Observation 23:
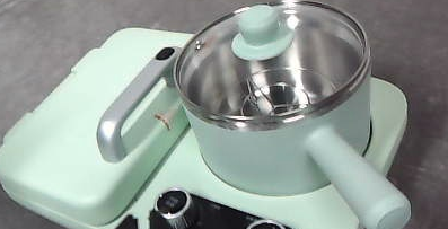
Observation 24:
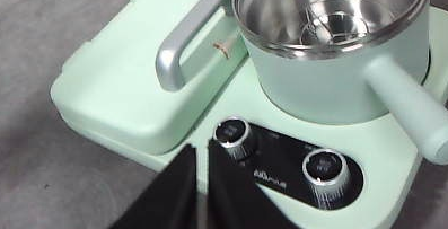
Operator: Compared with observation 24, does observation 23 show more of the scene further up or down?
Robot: up
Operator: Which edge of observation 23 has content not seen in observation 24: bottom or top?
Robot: top
